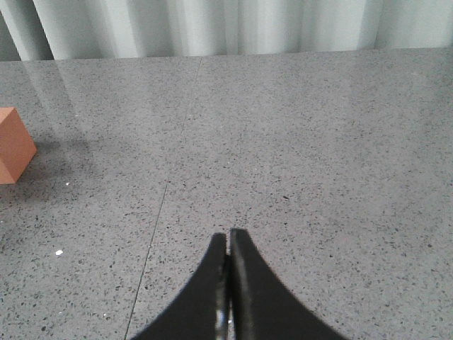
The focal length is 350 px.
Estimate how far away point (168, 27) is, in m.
0.64
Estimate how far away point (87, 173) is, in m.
0.39
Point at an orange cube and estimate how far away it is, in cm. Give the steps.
Pixel: (18, 149)
Edges: (18, 113), (18, 178)
Apparent span = 178 - 113 = 65 px
Real span: about 7.3 cm
Distance = focal length * real span / apparent span = 350 * 7.3 / 65 = 39.3 cm
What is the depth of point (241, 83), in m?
0.54
